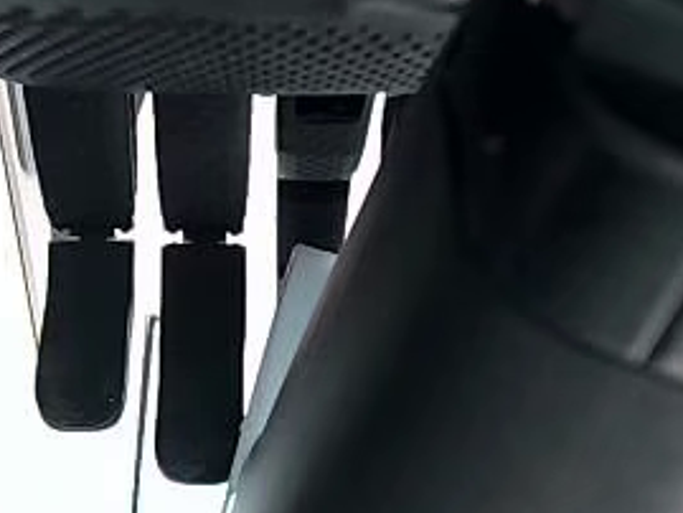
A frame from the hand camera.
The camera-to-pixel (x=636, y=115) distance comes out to 47 millimeters.
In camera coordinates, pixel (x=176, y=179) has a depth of 137 millimeters.
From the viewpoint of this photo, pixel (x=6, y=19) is 74 millimeters away.
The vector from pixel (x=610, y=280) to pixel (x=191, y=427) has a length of 100 millimeters.
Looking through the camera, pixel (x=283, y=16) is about 62 millimeters away.
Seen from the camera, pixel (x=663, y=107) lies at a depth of 48 millimeters.
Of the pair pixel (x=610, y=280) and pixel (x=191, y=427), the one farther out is pixel (x=191, y=427).
